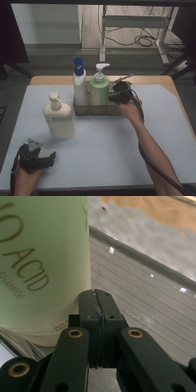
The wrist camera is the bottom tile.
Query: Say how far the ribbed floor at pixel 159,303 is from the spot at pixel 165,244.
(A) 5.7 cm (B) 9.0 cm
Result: (A)
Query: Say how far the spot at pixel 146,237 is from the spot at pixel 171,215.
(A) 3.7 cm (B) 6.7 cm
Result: (A)
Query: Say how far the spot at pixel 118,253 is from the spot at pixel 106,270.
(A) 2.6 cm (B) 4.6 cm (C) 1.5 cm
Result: (A)
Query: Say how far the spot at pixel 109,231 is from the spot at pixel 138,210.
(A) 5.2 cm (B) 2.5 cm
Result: (A)
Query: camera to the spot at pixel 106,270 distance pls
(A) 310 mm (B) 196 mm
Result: (B)
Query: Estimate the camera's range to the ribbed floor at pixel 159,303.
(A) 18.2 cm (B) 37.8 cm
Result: (A)
